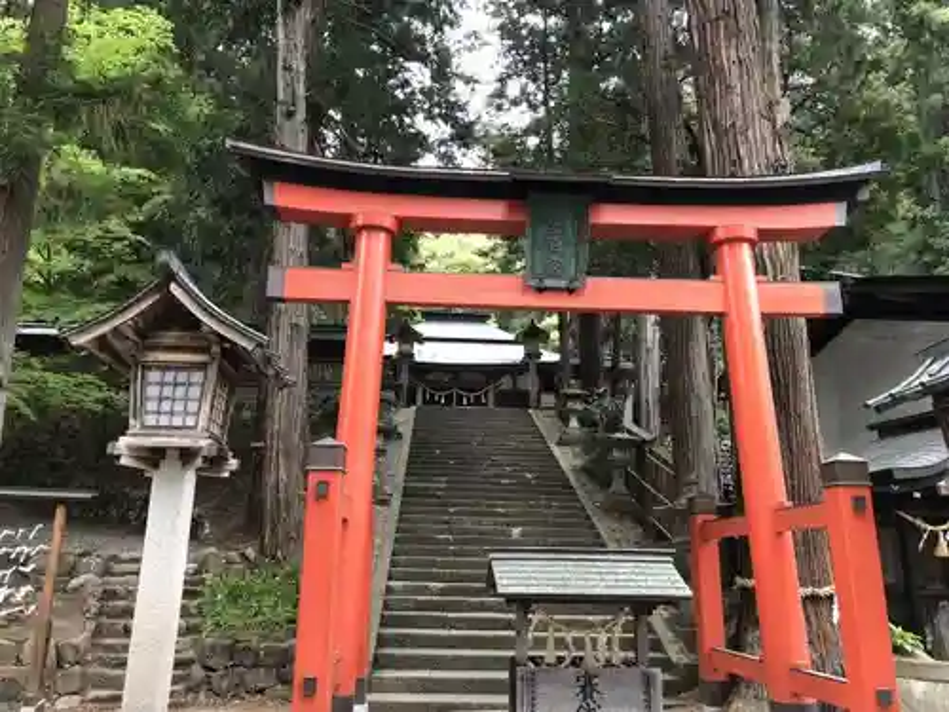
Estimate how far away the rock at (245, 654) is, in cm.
835.9
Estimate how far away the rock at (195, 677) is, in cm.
818.8
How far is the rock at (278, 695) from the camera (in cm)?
823.4
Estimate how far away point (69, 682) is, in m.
7.867
